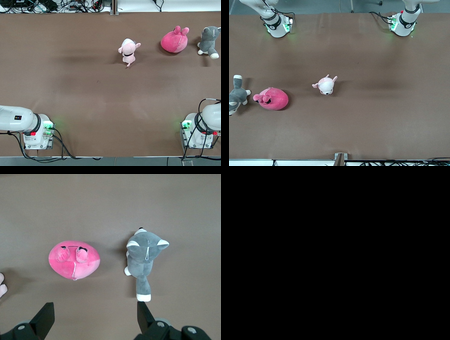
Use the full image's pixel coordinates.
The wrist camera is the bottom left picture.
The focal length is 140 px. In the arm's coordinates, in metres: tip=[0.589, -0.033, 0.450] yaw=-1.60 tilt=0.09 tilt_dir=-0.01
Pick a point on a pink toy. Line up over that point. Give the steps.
Pink toy: at (74, 260)
Spot straight below the gripper: (102, 264)
Gap right in the image ≈ -0.085 m
Gap up in the image ≈ 0.029 m
Image right, in the arm's axes = (cos(yaw), sin(yaw)) = (cos(-1.60), sin(-1.60)) = (-0.029, -1.000)
Image up, in the arm's axes = (-sin(yaw), cos(yaw)) = (1.000, -0.029)
Move = gap right × image right + gap up × image up = -0.085 × (-0.029, -1.000) + 0.029 × (1.000, -0.029) = (0.031, 0.084) m
New position = tip + move = (0.589, -0.033) + (0.031, 0.084) = (0.620, 0.051) m
Length of the move = √(0.031² + 0.084²) = 0.090 m
Lined up to begin with (within 0.02 m)? 0.090 ≥ 0.02, so no
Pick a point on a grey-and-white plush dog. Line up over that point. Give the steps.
Grey-and-white plush dog: at (145, 258)
Spot straight below the gripper: (102, 264)
Gap right in the image ≈ 0.150 m
Gap up in the image ≈ 0.033 m
Image right, in the arm's axes = (cos(yaw), sin(yaw)) = (cos(-1.60), sin(-1.60)) = (-0.029, -1.000)
Image up, in the arm's axes = (-sin(yaw), cos(yaw)) = (1.000, -0.029)
Move = gap right × image right + gap up × image up = 0.150 × (-0.029, -1.000) + 0.033 × (1.000, -0.029) = (0.029, -0.151) m
New position = tip + move = (0.589, -0.033) + (0.029, -0.151) = (0.618, -0.184) m
Length of the move = √(0.029² + (-0.151)²) = 0.154 m
Lined up to begin with (within 0.02 m)? 0.154 ≥ 0.02, so no
